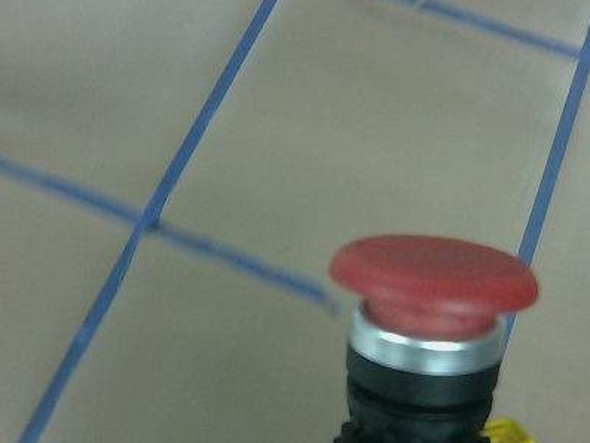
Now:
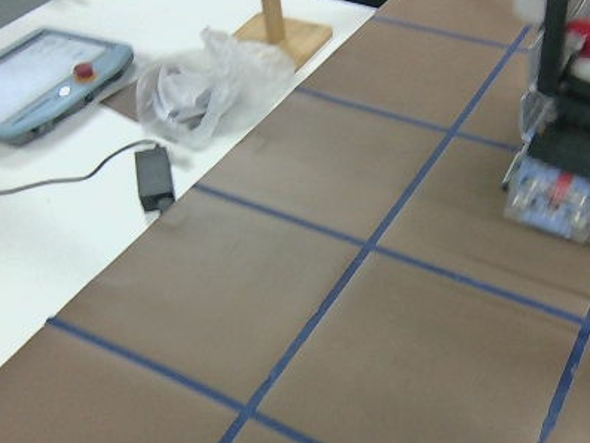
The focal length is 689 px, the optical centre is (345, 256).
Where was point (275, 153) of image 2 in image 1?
out of view
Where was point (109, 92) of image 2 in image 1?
out of view
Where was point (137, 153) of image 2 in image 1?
out of view
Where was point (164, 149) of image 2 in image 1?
out of view
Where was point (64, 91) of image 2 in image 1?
out of view
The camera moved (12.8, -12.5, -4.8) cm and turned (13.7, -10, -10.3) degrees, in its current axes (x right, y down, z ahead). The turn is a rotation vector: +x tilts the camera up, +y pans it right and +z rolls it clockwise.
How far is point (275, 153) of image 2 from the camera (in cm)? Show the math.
Match in image 1: out of view, so can't triangulate
Depth by eye ≈ 73.9 cm
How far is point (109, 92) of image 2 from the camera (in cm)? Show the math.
Match in image 1: out of view, so can't triangulate
Depth by eye ≈ 92.0 cm
